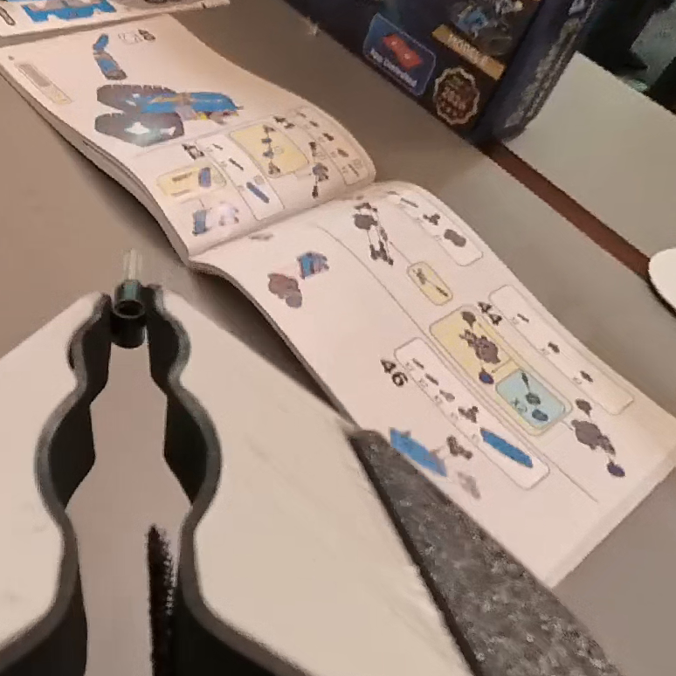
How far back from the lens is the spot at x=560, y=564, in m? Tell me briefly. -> The distance from the camera to the spot at x=560, y=564 is 0.270 m.
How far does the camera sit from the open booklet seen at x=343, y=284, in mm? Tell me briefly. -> The camera sees the open booklet seen at x=343, y=284 at a depth of 311 mm.
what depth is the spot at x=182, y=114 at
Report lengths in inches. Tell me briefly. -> The spot at x=182, y=114 appears at a camera distance of 14.1 in.
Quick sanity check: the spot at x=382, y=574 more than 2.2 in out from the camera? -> yes
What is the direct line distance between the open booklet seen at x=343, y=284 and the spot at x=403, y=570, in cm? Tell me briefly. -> Straight-line distance, the open booklet seen at x=343, y=284 to the spot at x=403, y=570: 23.6 cm.
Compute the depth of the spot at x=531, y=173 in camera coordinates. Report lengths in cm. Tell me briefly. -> The distance from the camera to the spot at x=531, y=173 is 45.2 cm.
